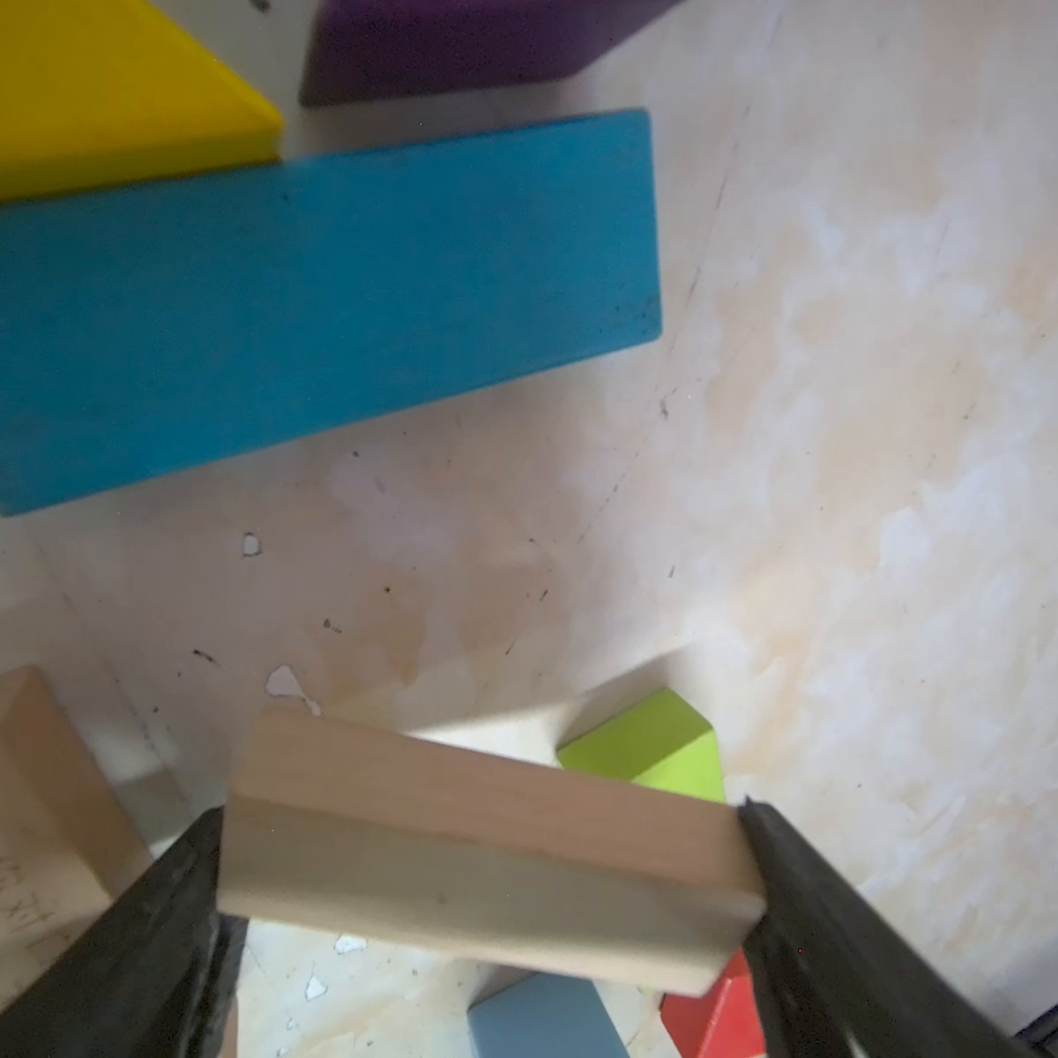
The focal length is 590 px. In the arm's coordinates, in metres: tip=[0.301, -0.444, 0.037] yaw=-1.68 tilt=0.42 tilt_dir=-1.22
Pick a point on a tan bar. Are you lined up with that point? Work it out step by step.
Tan bar: at (479, 878)
Where the gripper would land: (478, 841)
Gap right in the image ≈ -0.006 m
Gap up in the image ≈ 0.012 m (as if seen from straight overhead; perspective puts the point's pixel below the landing spot)
Image right, in the arm's axes = (cos(yaw), sin(yaw)) = (cos(-1.68), sin(-1.68)) = (-0.109, -0.994)
Image up, in the arm's axes = (-sin(yaw), cos(yaw)) = (0.994, -0.109)
Move = gap right × image right + gap up × image up = -0.006 × (-0.109, -0.994) + 0.012 × (0.994, -0.109) = (0.013, 0.005) m
New position = tip + move = (0.301, -0.444) + (0.013, 0.005) = (0.314, -0.439) m
Distance to move = √(0.013² + 0.005²) = 0.014 m
Lined up (within 0.02 m)? 0.014 < 0.02, so yes
